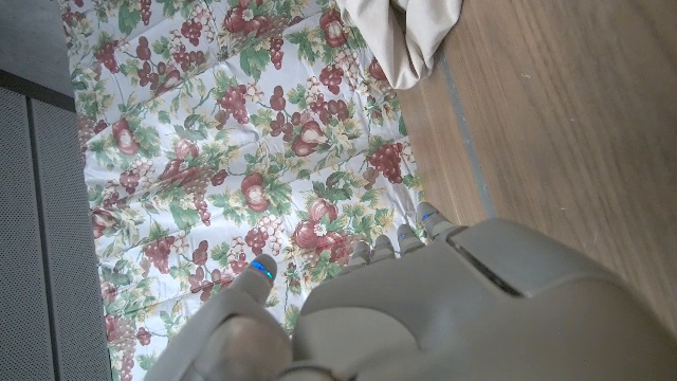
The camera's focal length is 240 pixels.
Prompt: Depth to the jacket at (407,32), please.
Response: Looks like 24.9 cm.

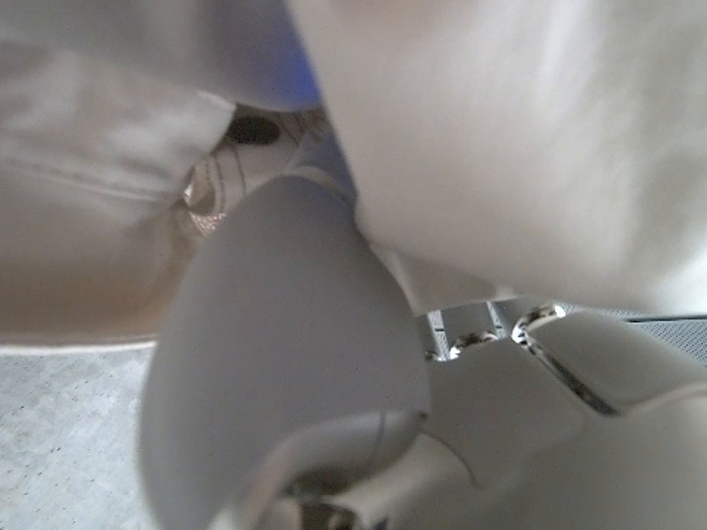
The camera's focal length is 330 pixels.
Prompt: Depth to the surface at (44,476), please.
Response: Looks like 64.2 cm.

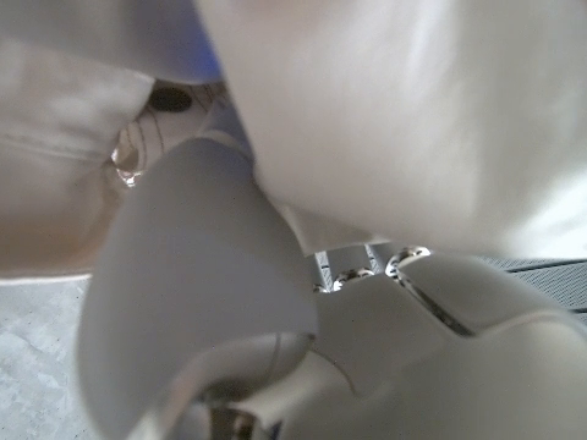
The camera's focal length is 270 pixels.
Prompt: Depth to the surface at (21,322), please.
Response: Looks like 67.2 cm.

